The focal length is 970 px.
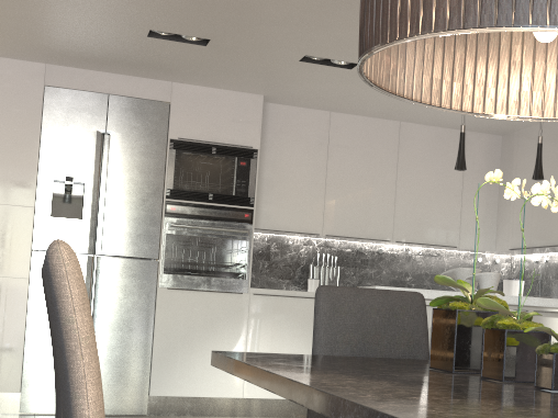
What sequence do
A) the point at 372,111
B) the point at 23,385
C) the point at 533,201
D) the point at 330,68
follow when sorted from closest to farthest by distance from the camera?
the point at 533,201 → the point at 330,68 → the point at 23,385 → the point at 372,111

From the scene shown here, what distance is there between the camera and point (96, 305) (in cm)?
733

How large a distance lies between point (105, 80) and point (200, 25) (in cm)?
170

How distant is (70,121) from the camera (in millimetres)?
7349

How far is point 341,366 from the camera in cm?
223

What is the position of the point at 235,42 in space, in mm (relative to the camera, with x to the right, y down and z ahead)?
(-254, -1032, 6215)

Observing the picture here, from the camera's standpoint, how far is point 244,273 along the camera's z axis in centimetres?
756

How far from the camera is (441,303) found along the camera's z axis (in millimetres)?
2277

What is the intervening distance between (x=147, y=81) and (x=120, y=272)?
1.43m

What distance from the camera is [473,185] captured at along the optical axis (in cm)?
832

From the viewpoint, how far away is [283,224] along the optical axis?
790cm

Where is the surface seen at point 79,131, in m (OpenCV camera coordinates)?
(-1.41, -0.55, 7.35)

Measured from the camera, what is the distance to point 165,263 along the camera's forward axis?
7.43m

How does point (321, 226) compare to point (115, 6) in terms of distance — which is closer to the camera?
point (115, 6)

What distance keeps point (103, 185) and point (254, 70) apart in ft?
4.74

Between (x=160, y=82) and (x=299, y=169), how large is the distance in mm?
1281

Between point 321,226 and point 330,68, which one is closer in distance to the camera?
point 330,68

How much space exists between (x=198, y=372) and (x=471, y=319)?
5.39 meters

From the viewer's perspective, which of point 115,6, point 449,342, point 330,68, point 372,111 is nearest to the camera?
point 449,342

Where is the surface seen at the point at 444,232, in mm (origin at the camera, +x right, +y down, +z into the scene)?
(1414, 193, 8221)

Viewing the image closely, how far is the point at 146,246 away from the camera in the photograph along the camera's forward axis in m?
7.40

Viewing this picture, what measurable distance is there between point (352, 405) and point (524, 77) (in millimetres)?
953

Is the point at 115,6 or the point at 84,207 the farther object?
the point at 84,207
